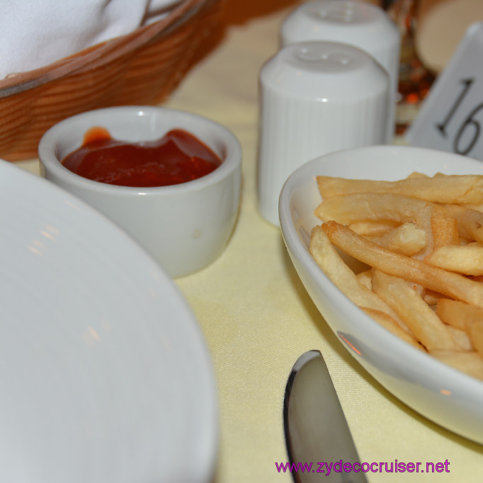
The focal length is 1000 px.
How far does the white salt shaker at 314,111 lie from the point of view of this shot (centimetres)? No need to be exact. 45 cm
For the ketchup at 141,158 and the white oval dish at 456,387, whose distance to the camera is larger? The ketchup
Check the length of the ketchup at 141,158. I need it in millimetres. 67 mm
